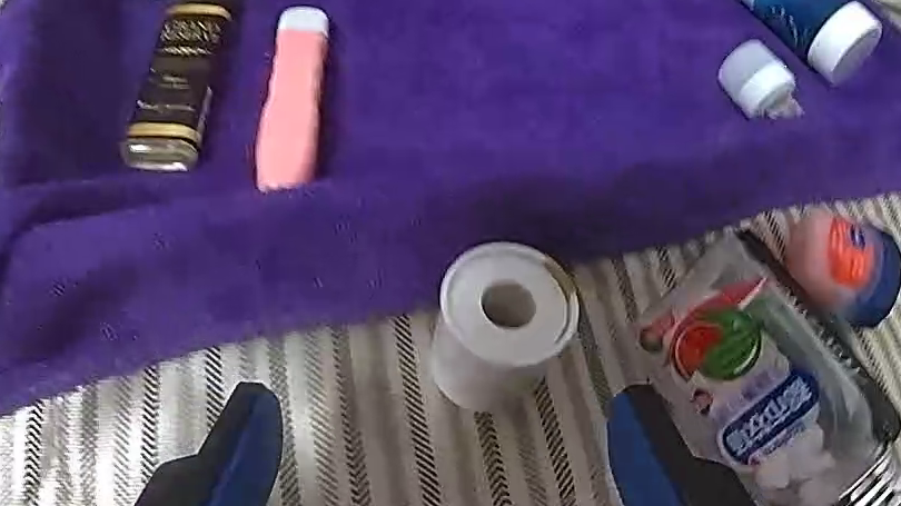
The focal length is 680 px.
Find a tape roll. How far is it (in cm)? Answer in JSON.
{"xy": [508, 306], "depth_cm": 15.0}
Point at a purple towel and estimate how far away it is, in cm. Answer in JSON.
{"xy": [521, 80], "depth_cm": 22.3}
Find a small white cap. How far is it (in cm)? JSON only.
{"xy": [848, 35], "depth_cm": 23.3}
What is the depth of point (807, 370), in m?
0.136
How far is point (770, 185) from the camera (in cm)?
19.6
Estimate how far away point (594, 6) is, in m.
0.258
